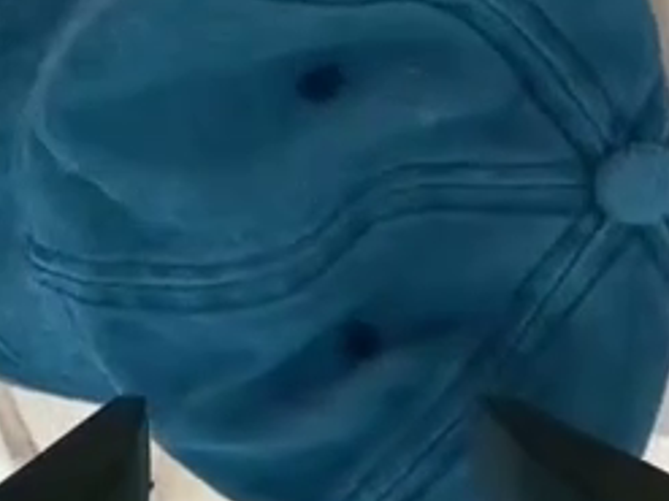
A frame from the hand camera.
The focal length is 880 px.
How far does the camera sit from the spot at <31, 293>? roughly 22.4 cm
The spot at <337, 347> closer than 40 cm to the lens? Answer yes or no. yes
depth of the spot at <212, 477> roughly 20.8 cm
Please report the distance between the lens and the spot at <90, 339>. roughly 20.6 cm
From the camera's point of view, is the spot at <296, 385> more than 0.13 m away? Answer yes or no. yes
